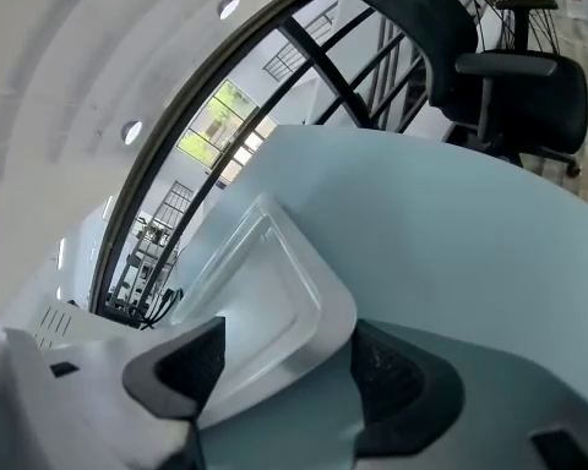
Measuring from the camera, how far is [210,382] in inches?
2.67

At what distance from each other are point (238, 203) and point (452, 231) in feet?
1.065

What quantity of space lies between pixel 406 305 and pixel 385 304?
0.040ft

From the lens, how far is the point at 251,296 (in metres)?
0.152

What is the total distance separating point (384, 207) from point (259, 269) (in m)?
0.115

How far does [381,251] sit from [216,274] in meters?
0.220

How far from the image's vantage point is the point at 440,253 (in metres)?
0.092

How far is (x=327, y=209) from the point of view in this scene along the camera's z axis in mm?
170

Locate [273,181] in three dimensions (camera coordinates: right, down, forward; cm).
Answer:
(-3.1, -8.3, 27.8)

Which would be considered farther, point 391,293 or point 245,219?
point 245,219

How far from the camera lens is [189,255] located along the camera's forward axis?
42.7 cm

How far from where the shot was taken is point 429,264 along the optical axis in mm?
94

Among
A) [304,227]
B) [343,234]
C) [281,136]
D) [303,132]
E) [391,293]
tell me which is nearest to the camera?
[391,293]

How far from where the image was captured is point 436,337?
0.075 meters

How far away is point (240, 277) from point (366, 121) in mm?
790

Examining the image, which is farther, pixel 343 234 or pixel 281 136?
pixel 281 136

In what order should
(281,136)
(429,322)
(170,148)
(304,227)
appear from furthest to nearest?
(170,148) → (281,136) → (304,227) → (429,322)

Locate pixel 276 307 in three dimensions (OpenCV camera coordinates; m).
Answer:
(-0.013, 0.054, 0.132)

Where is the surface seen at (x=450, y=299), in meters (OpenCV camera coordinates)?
(0.082, 0.034, 0.078)

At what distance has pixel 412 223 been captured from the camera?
111 millimetres

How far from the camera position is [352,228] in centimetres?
14.3

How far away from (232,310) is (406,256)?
0.148 metres

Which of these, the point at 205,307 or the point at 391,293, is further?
the point at 205,307
